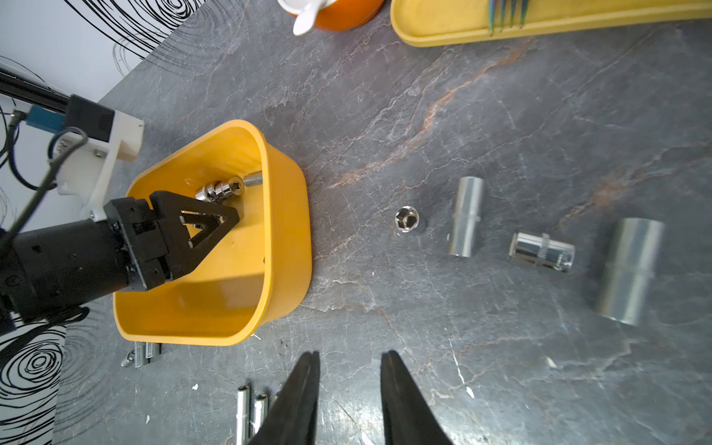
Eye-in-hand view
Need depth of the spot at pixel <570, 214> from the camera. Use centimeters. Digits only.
14.3
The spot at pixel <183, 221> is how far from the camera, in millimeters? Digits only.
228
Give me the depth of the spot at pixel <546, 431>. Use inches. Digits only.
5.4
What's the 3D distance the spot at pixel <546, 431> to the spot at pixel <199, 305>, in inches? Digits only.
13.0
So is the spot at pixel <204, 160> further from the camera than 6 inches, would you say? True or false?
True.
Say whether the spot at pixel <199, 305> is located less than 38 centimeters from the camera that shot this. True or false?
True.
